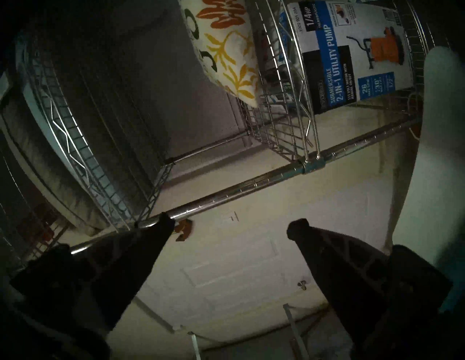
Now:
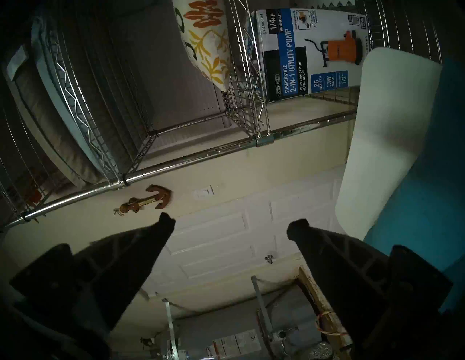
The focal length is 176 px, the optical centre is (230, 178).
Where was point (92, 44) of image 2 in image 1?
[91, 66]
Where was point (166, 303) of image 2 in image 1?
[192, 336]
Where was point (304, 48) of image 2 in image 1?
[347, 47]
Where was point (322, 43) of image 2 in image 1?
[365, 41]
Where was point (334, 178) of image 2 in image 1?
[369, 190]
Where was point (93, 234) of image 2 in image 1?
hidden
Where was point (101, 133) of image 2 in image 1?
[105, 171]
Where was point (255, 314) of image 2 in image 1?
[289, 343]
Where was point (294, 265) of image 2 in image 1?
hidden
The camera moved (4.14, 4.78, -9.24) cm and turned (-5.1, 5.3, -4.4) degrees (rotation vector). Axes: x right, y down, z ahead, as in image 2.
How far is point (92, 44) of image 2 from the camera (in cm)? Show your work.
Match in image 1: (91, 66)
Lens distortion: too large to triangulate
Estimated depth ≈ 38.8 cm
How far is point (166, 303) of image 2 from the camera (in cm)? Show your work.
Match in image 1: (192, 336)
Lens distortion: too large to triangulate
Estimated depth ≈ 147.5 cm
